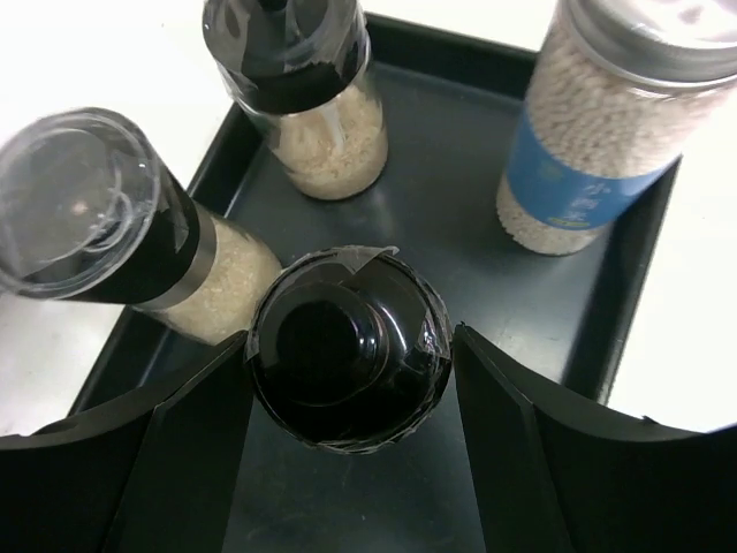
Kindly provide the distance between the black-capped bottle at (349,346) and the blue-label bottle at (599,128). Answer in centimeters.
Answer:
10.0 cm.
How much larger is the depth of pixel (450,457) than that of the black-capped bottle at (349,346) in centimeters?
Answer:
11.5 cm.
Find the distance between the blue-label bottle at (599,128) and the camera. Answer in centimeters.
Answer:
13.6 cm.
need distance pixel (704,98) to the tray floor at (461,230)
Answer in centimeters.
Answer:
14.2 cm.
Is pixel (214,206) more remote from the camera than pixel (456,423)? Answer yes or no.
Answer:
Yes.
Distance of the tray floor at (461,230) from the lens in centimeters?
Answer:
25.2 cm.
